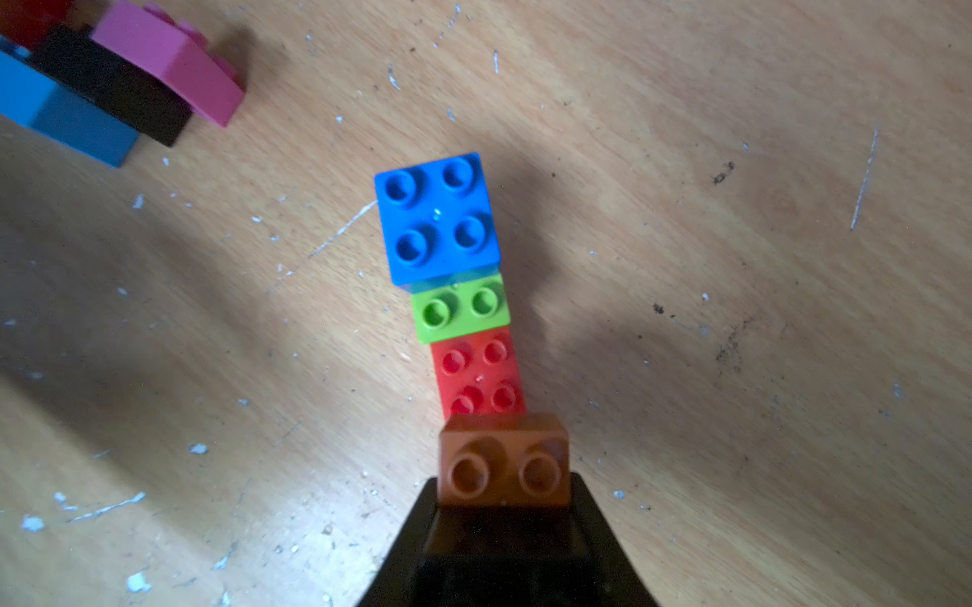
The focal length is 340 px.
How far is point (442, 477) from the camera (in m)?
0.08
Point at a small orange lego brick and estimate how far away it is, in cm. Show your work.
Pixel: (504, 456)
Edge pixels: (439, 458), (569, 460)
Span in pixels = √((569 - 439)² + (460 - 458)²) = 130 px
True span ≈ 3.0 cm
Distance = focal length · true span / span in pixels = 340 · 3.0 / 130 = 7.8 cm
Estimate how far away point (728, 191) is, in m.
0.16
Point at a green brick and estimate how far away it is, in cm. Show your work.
Pixel: (463, 308)
Edge pixels: (414, 320), (505, 298)
Span in pixels = √((505 - 414)² + (320 - 298)²) = 94 px
True span ≈ 3.1 cm
Distance = focal length · true span / span in pixels = 340 · 3.1 / 94 = 11.2 cm
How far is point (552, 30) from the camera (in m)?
0.17
